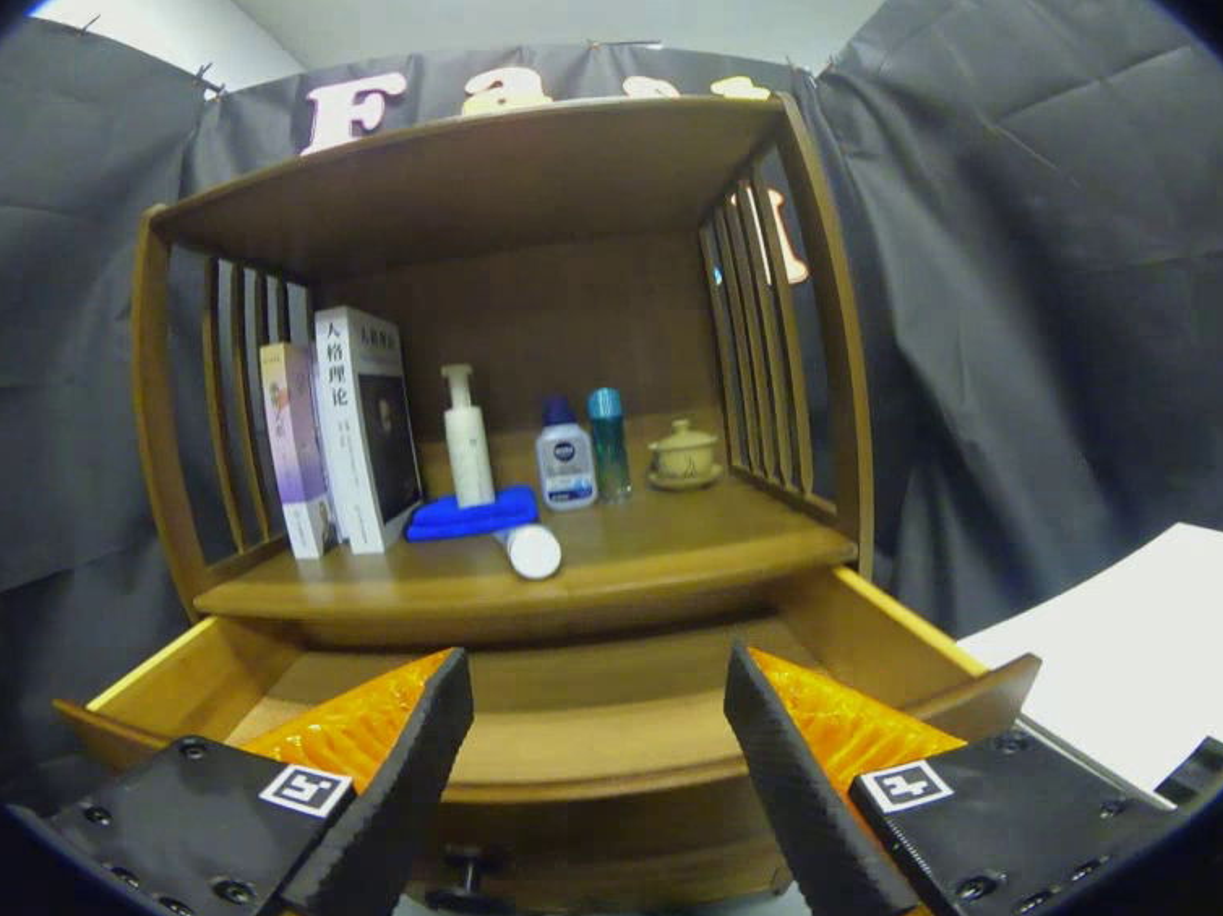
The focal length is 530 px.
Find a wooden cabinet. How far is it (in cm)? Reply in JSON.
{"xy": [513, 192], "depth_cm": 45.7}
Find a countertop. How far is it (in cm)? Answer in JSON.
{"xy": [675, 556], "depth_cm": 38.7}
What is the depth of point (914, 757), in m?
0.073
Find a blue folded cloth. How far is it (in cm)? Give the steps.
Location: (472, 513)
Opposite edges: (407, 525), (537, 505)
Size in the image = √((537 - 407)² + (525 - 505)²) = 132 px
Actual size ≈ 13.4 cm
Depth = focal length × actual size / size in the image = 530 × 13.4 / 132 = 53.8 cm
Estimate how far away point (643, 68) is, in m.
1.060
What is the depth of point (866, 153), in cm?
97.9
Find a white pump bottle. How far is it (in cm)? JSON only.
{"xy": [466, 438], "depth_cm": 56.2}
